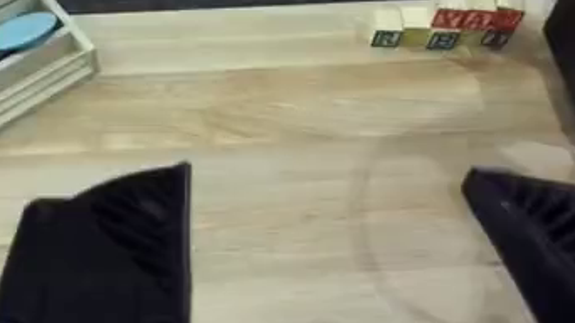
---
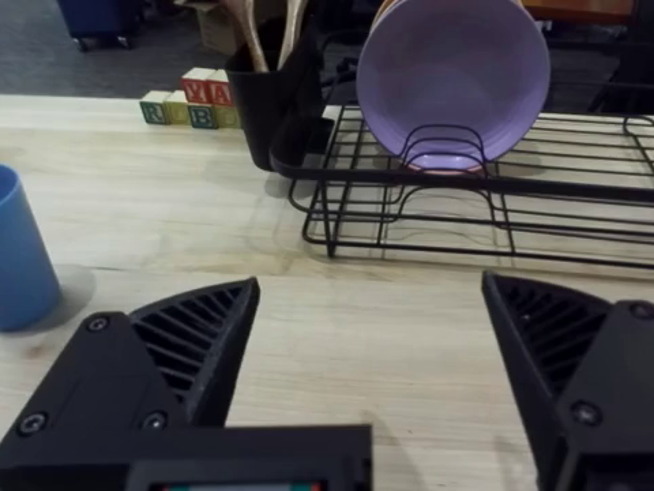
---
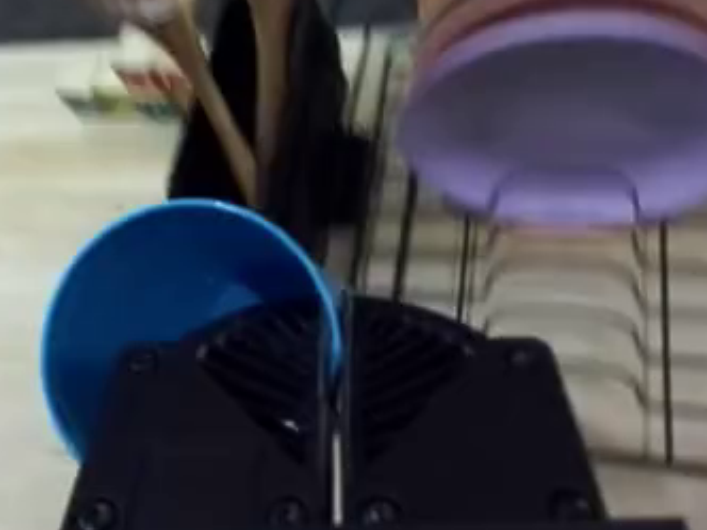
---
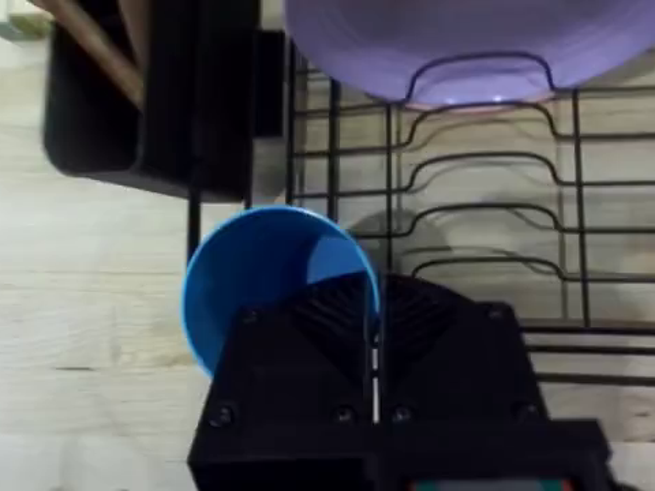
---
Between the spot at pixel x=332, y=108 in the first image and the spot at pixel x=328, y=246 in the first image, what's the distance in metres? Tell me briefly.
Approximately 0.152 metres.
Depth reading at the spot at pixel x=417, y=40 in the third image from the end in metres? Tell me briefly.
I'd say 0.452 metres.
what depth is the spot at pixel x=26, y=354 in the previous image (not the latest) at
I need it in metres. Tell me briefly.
Maybe 0.504 metres.
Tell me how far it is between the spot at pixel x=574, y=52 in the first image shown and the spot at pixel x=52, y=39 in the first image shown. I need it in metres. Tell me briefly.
The distance is about 0.513 metres.
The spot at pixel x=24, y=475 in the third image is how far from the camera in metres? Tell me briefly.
That's 0.471 metres.
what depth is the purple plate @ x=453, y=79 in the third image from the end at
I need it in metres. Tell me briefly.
Around 0.469 metres.
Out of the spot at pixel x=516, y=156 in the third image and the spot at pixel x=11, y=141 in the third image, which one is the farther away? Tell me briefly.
The spot at pixel x=11, y=141 in the third image is further.
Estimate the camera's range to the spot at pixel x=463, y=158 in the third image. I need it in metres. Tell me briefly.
Depth: 0.441 metres.
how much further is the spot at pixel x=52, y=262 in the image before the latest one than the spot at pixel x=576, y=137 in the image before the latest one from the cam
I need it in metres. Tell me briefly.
My estimate is 0.109 metres.
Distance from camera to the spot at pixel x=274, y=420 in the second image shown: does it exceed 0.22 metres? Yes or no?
Yes.
